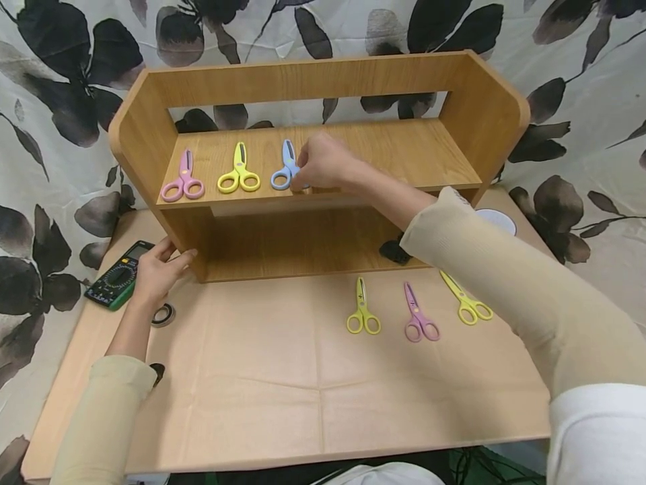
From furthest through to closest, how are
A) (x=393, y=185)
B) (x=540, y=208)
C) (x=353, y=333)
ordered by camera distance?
(x=540, y=208) → (x=353, y=333) → (x=393, y=185)

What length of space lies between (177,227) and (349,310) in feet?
1.19

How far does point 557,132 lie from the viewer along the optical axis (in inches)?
26.54

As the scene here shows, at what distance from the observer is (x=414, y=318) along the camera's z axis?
60.9cm

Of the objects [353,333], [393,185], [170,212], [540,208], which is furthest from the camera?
[540,208]

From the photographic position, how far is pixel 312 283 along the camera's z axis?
652mm

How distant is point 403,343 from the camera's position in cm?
57.5

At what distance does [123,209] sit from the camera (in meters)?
0.78

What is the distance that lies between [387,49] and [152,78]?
36.5cm

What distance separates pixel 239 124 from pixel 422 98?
35.4 cm

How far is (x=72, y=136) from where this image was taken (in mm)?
523

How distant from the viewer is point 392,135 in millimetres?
555

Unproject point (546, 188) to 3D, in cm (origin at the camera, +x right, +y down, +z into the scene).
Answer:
(49.5, -13.2, 73.6)

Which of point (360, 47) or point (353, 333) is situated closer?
point (360, 47)

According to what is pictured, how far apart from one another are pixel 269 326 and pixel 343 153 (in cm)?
39.2

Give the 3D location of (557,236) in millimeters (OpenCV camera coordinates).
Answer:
(512, -14, 727)

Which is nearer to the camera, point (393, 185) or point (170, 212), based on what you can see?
point (393, 185)

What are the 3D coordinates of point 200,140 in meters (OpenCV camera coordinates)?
(-0.216, -0.198, 0.539)

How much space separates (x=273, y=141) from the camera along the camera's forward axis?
1.778ft

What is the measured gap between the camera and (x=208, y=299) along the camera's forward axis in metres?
0.63

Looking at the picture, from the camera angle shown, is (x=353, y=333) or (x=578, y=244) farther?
(x=578, y=244)

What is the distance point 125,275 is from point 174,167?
308mm

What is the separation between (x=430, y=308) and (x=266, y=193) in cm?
40.0
